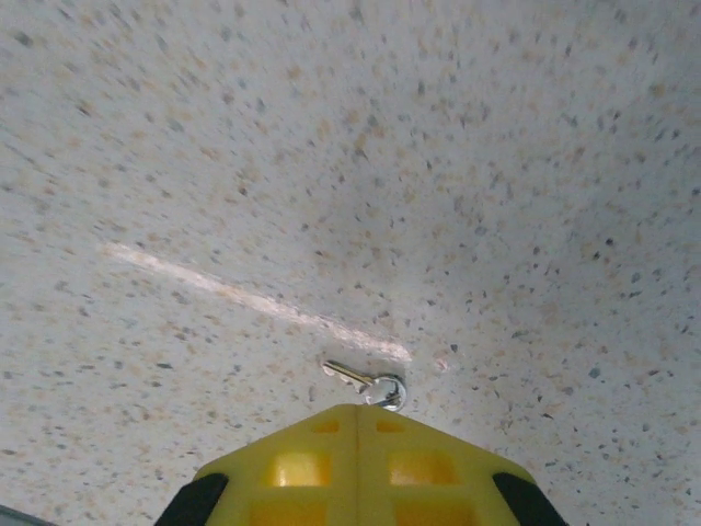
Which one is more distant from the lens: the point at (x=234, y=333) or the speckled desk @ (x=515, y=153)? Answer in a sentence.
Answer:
Comparing the speckled desk @ (x=515, y=153) and the point at (x=234, y=333), the more distant object is the point at (x=234, y=333).
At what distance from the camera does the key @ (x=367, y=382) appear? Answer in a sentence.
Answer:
Measured from the camera, the key @ (x=367, y=382) is 14.9 cm away.
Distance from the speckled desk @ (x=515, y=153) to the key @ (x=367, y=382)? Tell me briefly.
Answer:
Straight-line distance, the key @ (x=367, y=382) to the speckled desk @ (x=515, y=153): 8.8 cm.
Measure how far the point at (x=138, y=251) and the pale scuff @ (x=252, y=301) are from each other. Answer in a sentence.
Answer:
Going straight from the point at (x=138, y=251) to the pale scuff @ (x=252, y=301) covers 4.1 cm.
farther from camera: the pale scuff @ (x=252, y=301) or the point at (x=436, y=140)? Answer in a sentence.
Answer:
Comparing how far the pale scuff @ (x=252, y=301) and the point at (x=436, y=140) are from the camera, the farther is the pale scuff @ (x=252, y=301).
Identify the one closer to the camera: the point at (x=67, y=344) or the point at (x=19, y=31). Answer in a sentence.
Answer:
From the camera's viewpoint, the closer of the point at (x=67, y=344) and the point at (x=19, y=31) is the point at (x=19, y=31).
